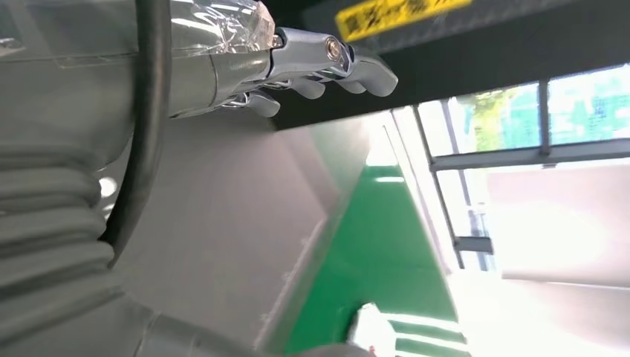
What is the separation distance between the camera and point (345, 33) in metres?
0.247

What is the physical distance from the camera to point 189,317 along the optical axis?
0.796 feet
